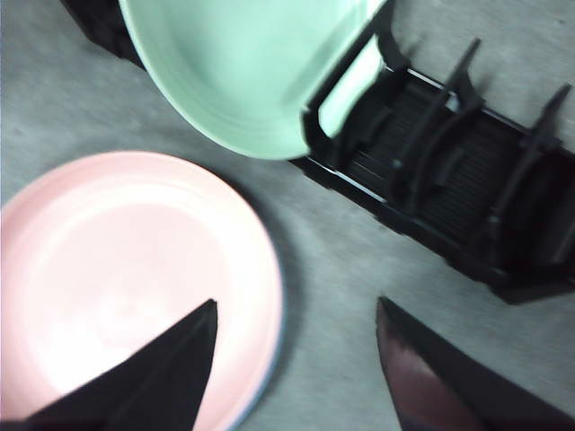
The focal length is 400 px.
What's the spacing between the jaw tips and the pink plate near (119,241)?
approximately 21.1cm
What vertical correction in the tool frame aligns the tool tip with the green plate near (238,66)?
6.6cm up
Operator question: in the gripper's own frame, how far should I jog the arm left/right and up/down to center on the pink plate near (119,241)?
12.7cm left, 5.2cm down
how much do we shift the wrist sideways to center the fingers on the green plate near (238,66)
3.8cm left
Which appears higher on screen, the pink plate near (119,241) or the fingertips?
the pink plate near (119,241)
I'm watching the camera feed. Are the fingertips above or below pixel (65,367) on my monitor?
above
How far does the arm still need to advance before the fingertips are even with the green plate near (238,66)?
approximately 18.2cm
